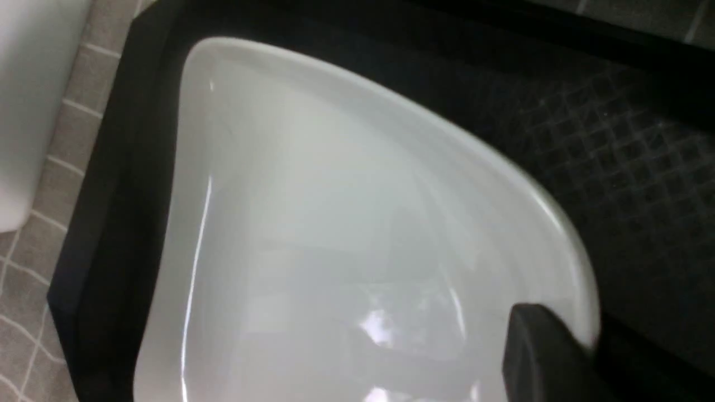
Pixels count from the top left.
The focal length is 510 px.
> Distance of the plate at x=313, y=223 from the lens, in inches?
11 inches
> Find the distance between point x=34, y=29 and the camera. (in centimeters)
29 centimeters
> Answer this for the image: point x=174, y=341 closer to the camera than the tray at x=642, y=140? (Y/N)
N
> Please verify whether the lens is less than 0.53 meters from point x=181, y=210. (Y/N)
Y
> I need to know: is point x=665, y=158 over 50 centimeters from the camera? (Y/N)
N
